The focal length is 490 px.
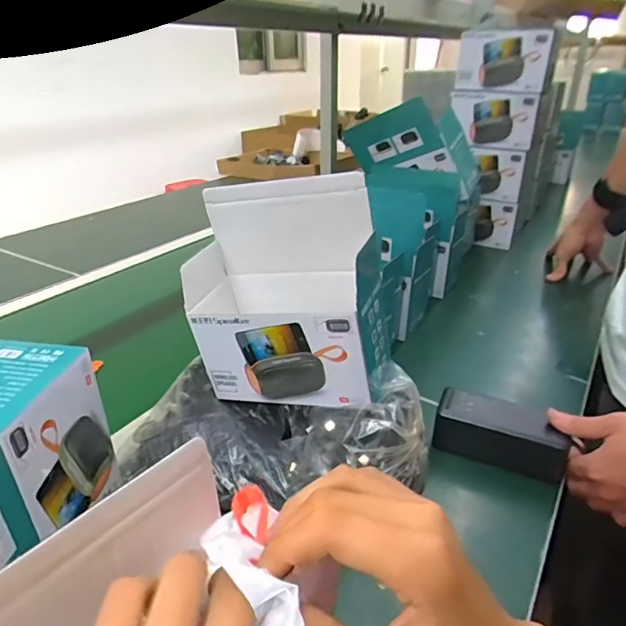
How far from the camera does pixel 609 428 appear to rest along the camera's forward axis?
0.45 meters

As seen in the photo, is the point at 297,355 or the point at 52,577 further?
the point at 297,355

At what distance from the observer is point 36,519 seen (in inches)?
13.51

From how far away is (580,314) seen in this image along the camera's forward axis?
82.6 cm

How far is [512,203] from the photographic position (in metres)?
1.05

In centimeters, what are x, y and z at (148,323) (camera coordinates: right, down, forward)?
(-26.0, 1.6, 76.9)

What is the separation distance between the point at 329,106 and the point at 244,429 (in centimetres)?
136.5

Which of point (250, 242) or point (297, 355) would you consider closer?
point (297, 355)

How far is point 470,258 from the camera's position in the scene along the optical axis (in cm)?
116.9

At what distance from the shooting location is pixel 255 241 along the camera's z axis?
1.673 ft

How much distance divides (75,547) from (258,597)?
0.08m

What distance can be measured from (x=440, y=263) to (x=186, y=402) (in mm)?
521

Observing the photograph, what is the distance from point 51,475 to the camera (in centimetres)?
36.0

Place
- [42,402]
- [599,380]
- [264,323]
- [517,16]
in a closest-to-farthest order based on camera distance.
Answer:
[42,402]
[264,323]
[599,380]
[517,16]

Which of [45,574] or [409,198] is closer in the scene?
[45,574]

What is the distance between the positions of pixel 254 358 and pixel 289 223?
0.461 feet

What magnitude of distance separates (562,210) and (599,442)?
1.54m

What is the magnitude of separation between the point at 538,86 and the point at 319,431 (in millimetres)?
843

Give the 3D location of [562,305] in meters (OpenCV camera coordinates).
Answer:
(0.442, -0.013, 0.861)

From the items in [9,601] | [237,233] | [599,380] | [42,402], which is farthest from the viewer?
[599,380]

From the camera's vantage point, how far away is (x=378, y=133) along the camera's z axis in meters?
0.89

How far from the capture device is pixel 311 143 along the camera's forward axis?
210.0cm

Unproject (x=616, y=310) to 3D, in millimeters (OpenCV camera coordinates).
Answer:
(359, -3, 574)
